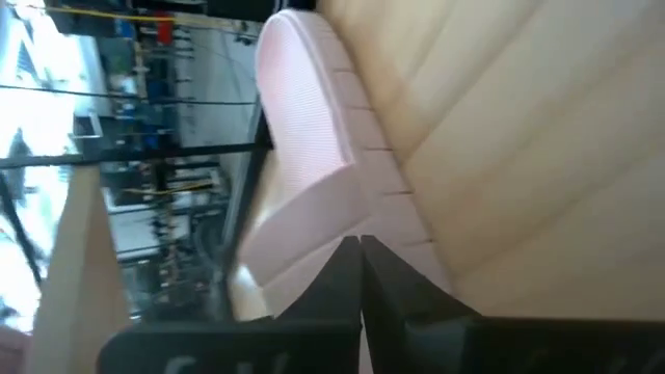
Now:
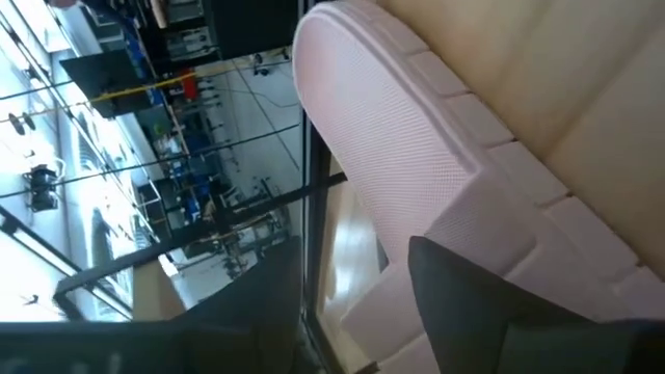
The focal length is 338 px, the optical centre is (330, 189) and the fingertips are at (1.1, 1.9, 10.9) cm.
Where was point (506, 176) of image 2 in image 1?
[369, 170]
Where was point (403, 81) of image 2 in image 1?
[326, 89]
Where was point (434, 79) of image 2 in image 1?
[348, 93]
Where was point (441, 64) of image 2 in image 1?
[356, 83]
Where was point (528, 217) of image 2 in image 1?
[371, 198]
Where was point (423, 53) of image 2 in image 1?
[346, 72]
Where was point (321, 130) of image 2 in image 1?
[269, 107]
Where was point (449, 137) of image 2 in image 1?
[341, 136]
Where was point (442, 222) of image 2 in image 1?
[315, 187]
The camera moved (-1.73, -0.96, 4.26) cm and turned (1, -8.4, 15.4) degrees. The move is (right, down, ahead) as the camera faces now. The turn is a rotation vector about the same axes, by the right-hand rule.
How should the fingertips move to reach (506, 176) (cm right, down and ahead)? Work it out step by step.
Match in image 1: (369, 170)
Lens distortion: small
Without the rotation = (369, 170) rotated by (-1, 8.4, -15.4) degrees = (414, 159)
Parallax in x = 414 − 506 = -92 px
Pixels from centre = 414 − 330 = 84 px
Depth = (focal length × move right − pixels from centre × move ahead) / parallax = (338 × (-1.73) − 84 × 4.26) / (-92) = (-584.74 − 357.84) / (-92) = -942.58 / (-92) = 10.2 cm
Right of the camera = (x − centre x) × depth / focal length = (506 − 330) × 10.2 / 338 = 5.3 cm
Down from the camera = (y − centre y) × depth / focal length = (176 − 189) × 10.2 / 338 = -0.4 cm
Offset = (right, down, depth) − fingertips = (5.3, -0.4, 10.2) − (1.1, 1.9, 10.9) = (4.2, -2.3, -0.7) cm
Is that point where the fingertips would close? no
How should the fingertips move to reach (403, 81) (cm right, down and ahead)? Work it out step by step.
Match in image 1: (326, 89)
Lens distortion: small
Without the rotation = (326, 89) rotated by (-1, 8.4, -15.4) degrees = (349, 93)
Parallax in x = 349 − 403 = -54 px
Pixels from centre = 349 − 330 = 19 px
Depth = (focal length × move right − pixels from centre × move ahead) / parallax = (338 × (-1.73) − 19 × 4.26) / (-54) = (-584.74 − 80.94) / (-54) = -665.68 / (-54) = 12.3 cm
Right of the camera = (x − centre x) × depth / focal length = (403 − 330) × 12.3 / 338 = 2.7 cm
Down from the camera = (y − centre y) × depth / focal length = (81 − 189) × 12.3 / 338 = -3.9 cm
Offset = (right, down, depth) − fingertips = (2.7, -3.9, 12.3) − (1.1, 1.9, 10.9) = (1.6, -5.8, 1.4) cm
Is that point where the fingertips would close? no
